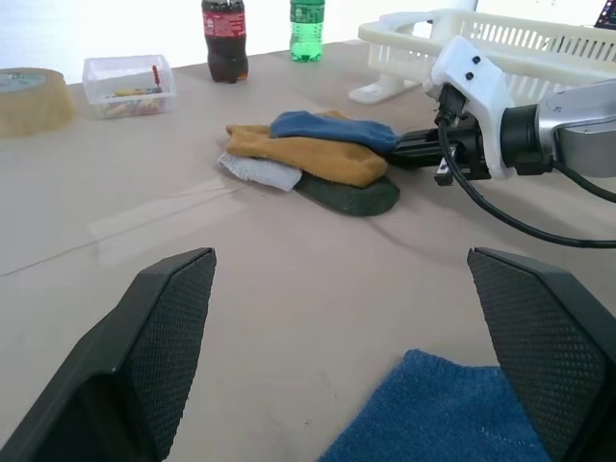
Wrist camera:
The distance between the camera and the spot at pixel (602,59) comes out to 478 mm.
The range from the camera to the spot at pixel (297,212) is 313 mm.
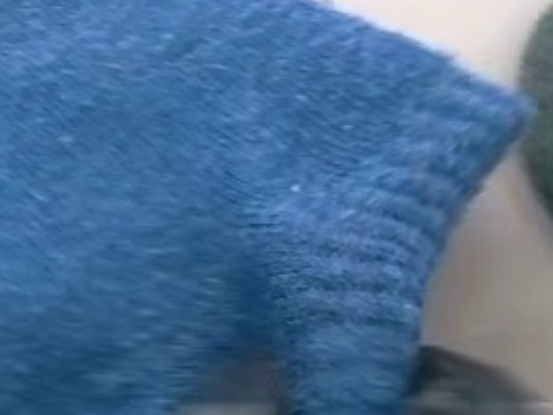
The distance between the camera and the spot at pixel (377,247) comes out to 94 mm.
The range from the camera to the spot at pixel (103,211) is 106 mm.
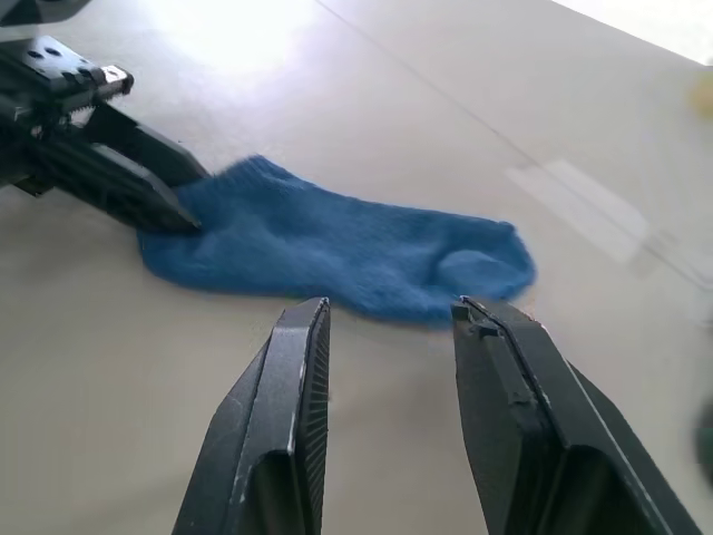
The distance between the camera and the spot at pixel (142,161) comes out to 211 mm.
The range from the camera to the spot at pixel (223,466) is 57 mm.
